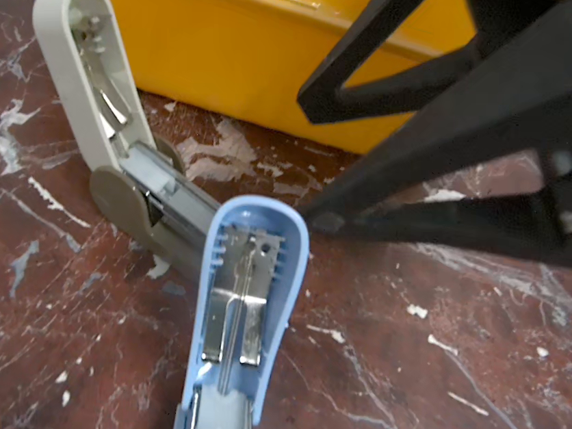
Is the spot at pixel [159, 197] set back farther from the camera than the spot at pixel [525, 264]? (yes/no)
Answer: No
Tell me the distance from the viewpoint to the spot at pixel [504, 133]. Round it. Use a full sentence.
Answer: The scene depth at the spot at pixel [504, 133] is 10 centimeters.
From the camera's point of view, is the spot at pixel [197, 57] or the spot at pixel [499, 219] farther away? Use a full sentence.
Answer: Of the spot at pixel [499, 219] and the spot at pixel [197, 57], the one sitting further away is the spot at pixel [197, 57].
